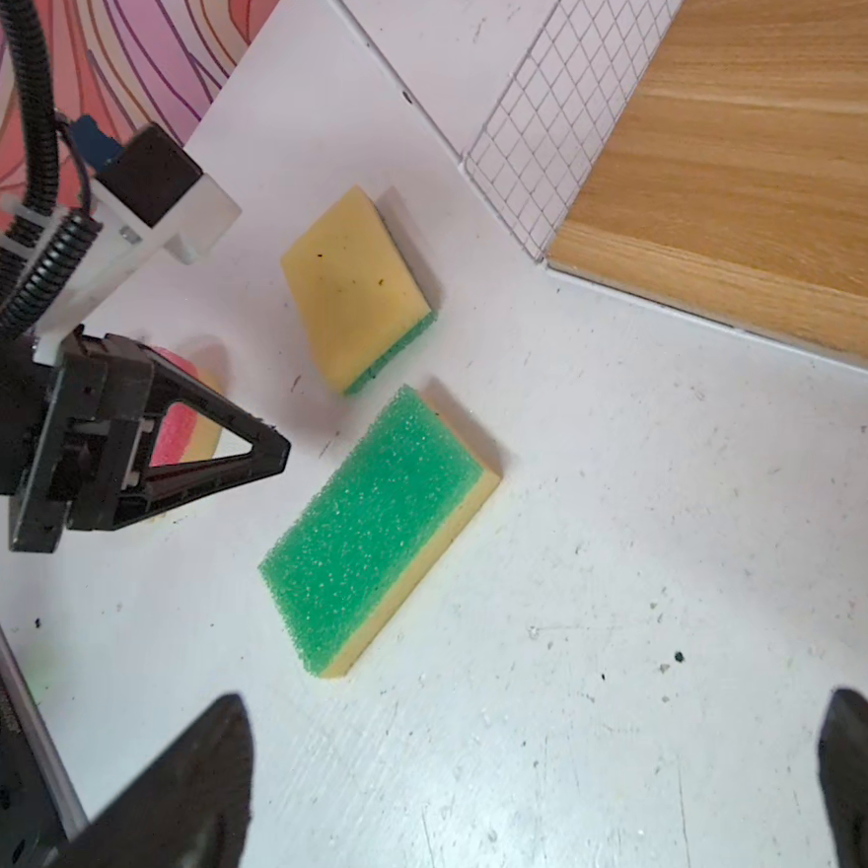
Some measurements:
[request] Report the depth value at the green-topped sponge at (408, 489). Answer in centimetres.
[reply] Roughly 31.4 centimetres.
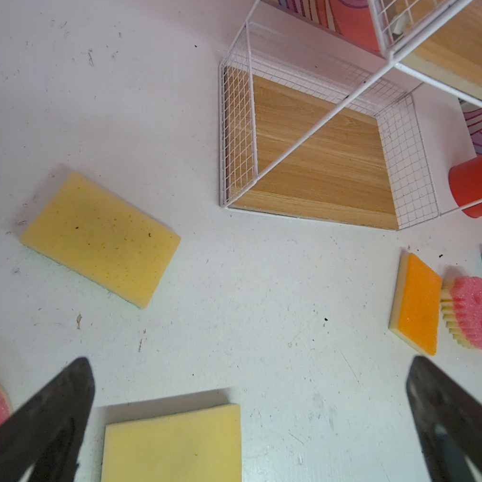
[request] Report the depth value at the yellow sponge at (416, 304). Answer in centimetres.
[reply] Roughly 44.9 centimetres.
